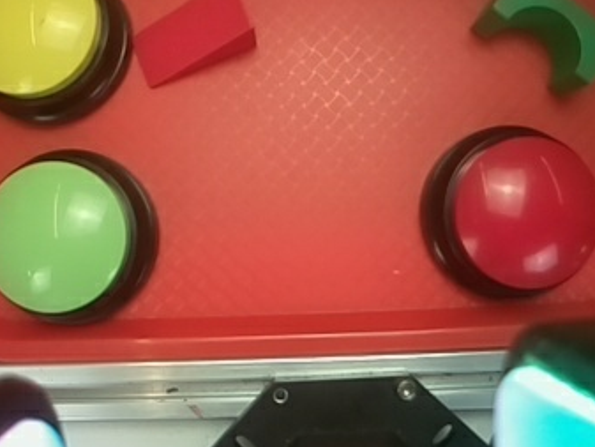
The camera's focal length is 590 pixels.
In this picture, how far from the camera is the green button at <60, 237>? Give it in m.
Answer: 0.267 meters
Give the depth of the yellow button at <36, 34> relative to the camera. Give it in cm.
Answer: 27.0 centimeters
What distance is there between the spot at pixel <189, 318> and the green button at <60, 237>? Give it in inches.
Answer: 3.0 inches
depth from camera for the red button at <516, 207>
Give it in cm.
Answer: 27.7 centimeters
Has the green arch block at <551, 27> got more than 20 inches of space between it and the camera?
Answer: No
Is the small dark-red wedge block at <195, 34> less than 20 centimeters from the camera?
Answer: No
